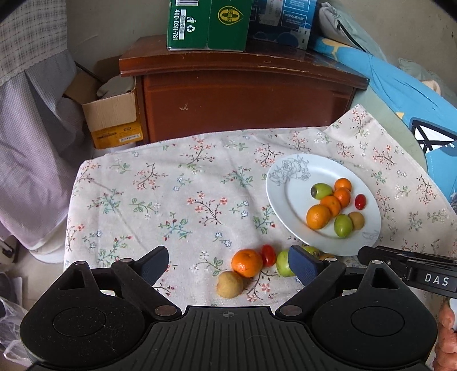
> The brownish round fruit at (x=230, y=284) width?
about 28 mm
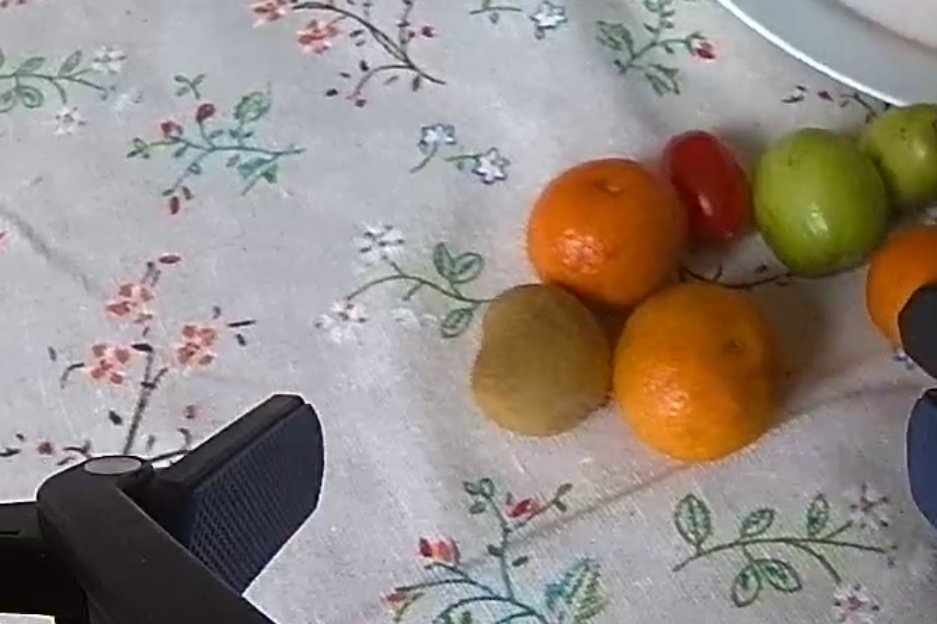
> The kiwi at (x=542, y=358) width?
about 26 mm
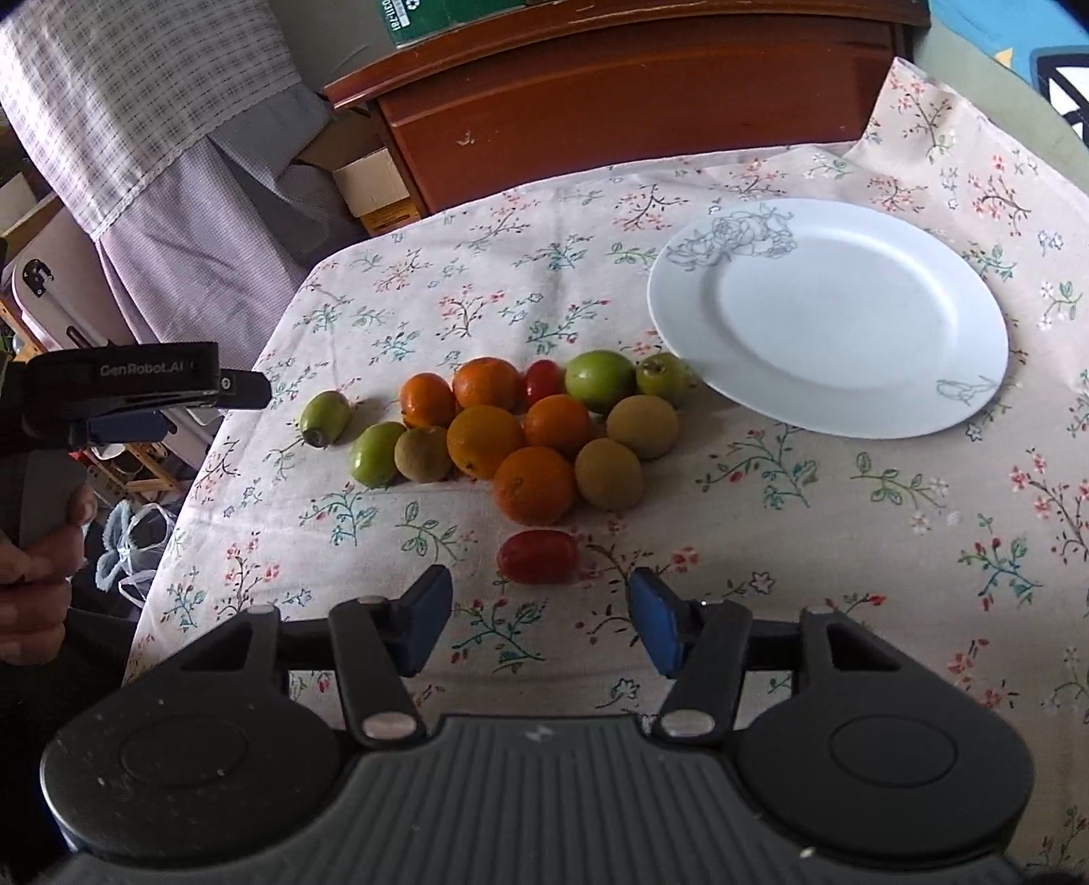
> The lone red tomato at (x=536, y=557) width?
about 21 mm
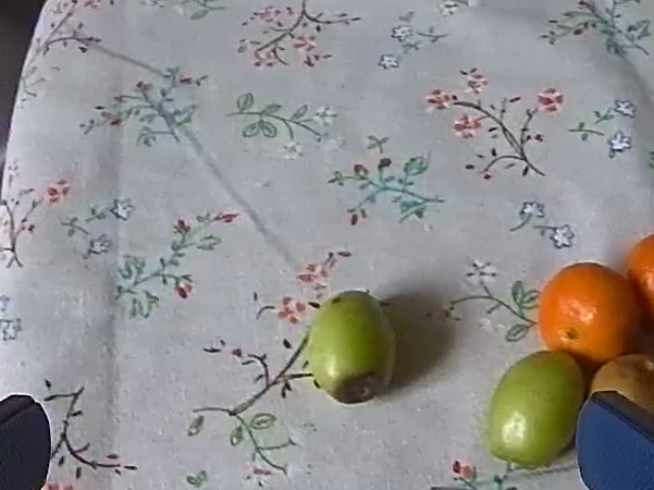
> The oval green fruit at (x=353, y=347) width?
about 28 mm
